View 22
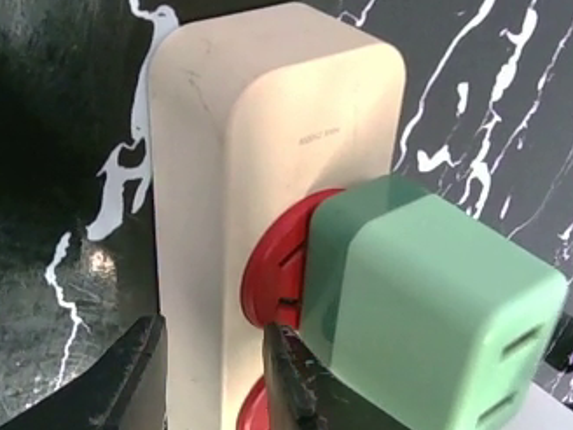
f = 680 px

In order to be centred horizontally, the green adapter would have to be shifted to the left.
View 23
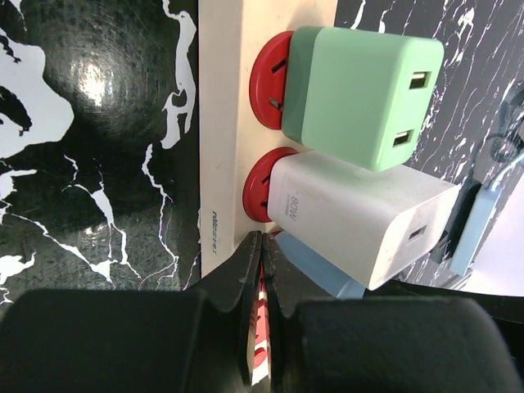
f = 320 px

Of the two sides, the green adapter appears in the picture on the right.
